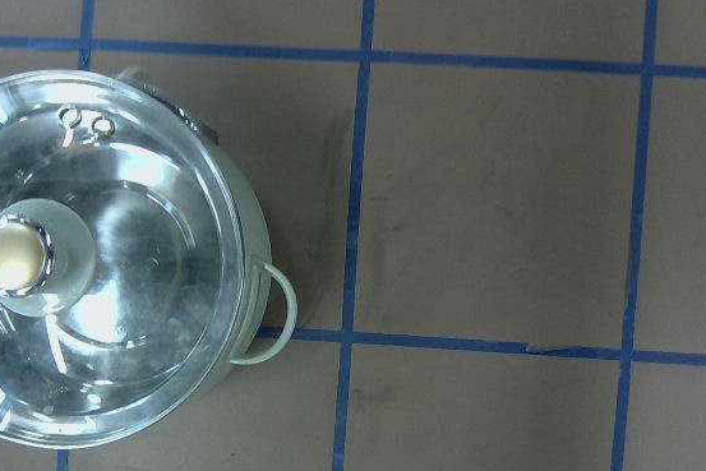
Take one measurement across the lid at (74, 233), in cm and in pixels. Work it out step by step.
Real span ≈ 24.1 cm
Edge pixels: (74, 72), (74, 446)
Span in the image = 446 − 72 = 374 px
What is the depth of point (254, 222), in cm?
42.2
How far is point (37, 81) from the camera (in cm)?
37.7
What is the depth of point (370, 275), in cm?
50.9
